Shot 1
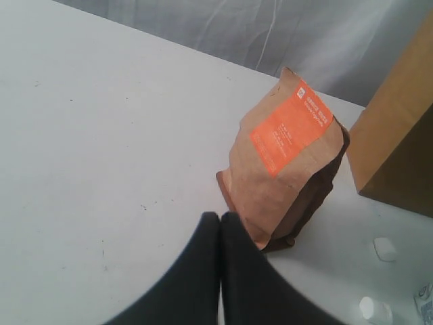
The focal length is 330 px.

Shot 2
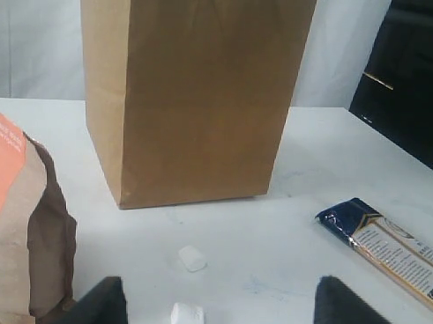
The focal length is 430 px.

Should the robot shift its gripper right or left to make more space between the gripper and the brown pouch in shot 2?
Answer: Right.
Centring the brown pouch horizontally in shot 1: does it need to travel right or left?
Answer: Left.
